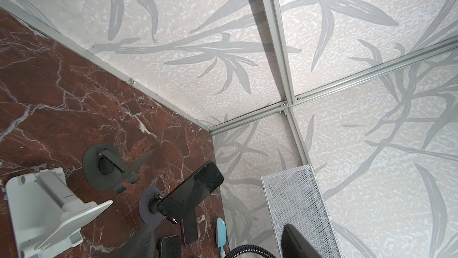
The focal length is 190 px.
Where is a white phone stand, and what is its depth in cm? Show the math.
Pixel: (49, 212)
Edges: (51, 169), (69, 247)
Apparent size = √((69 - 51)² + (247 - 169)²) = 80 px
True size ≈ 10.8 cm
Depth = focal length × true size / apparent size = 190 × 10.8 / 80 = 25.6 cm
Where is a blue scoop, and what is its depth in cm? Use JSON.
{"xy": [222, 228], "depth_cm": 69.4}
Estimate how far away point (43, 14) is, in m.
0.352
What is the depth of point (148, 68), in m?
0.524
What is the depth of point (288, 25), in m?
0.489
